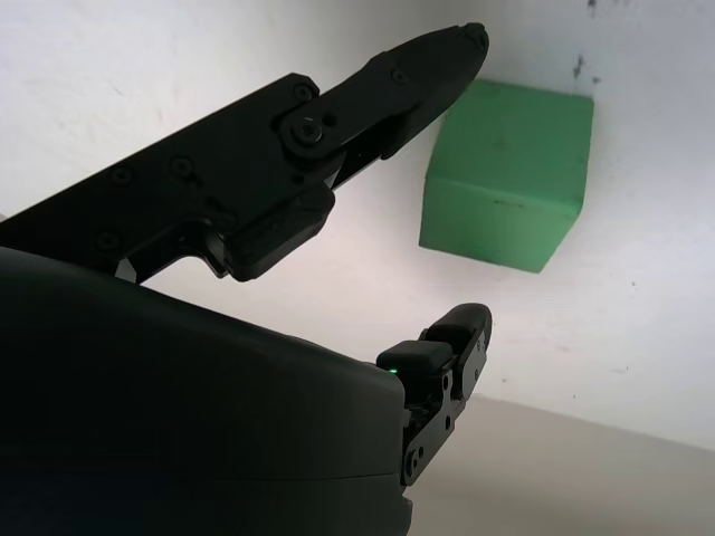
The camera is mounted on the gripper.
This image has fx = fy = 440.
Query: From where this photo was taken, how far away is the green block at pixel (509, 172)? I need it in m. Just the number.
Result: 0.135
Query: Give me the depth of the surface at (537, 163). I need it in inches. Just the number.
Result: 5.4
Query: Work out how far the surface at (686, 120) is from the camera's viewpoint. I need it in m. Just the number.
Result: 0.151
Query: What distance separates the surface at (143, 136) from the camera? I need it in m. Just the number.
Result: 0.255
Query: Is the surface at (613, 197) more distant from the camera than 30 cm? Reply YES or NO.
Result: NO.
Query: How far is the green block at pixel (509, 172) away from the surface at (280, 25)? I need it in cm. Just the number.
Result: 10.3
